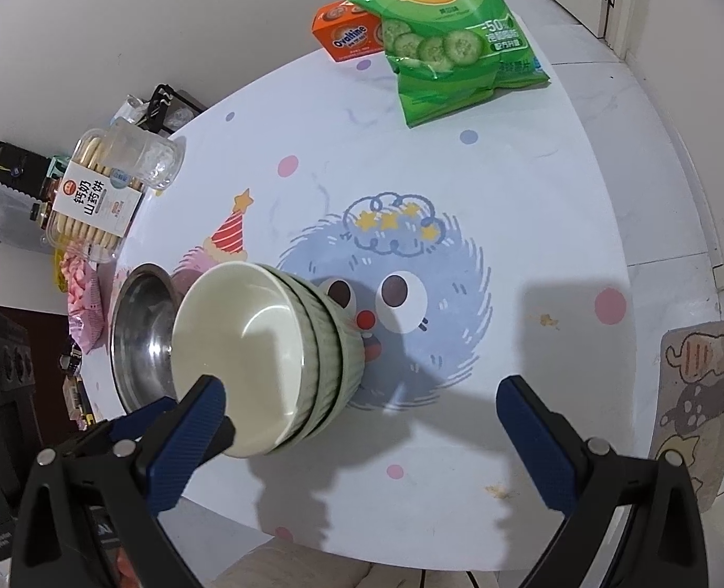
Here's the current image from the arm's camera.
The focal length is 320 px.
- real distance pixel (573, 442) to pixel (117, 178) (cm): 57.6
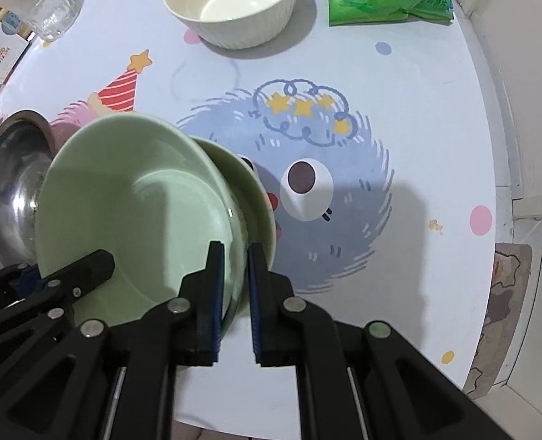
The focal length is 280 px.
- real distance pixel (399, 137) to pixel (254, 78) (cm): 12.3
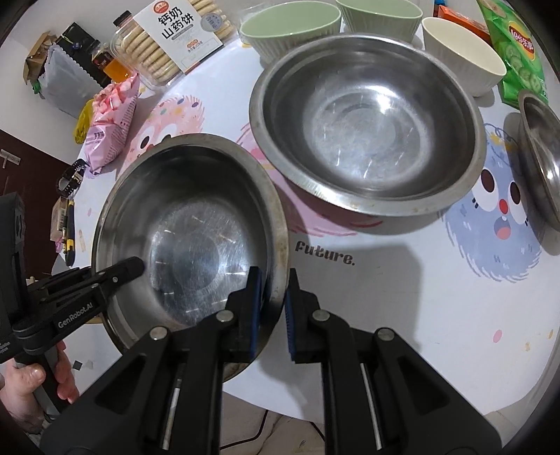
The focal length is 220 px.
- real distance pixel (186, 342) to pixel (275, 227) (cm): 6.9
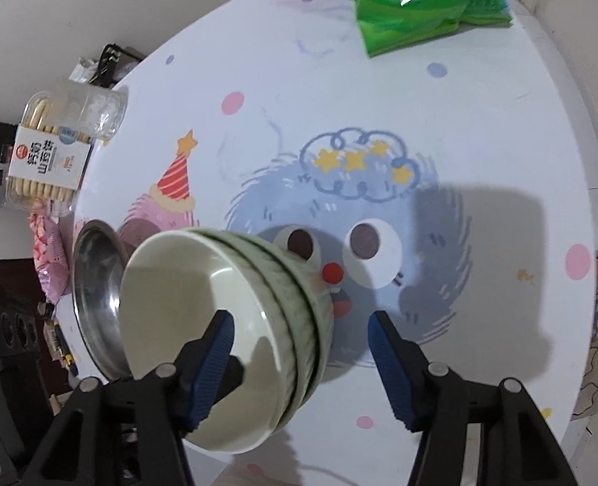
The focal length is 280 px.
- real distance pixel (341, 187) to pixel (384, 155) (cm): 3.6
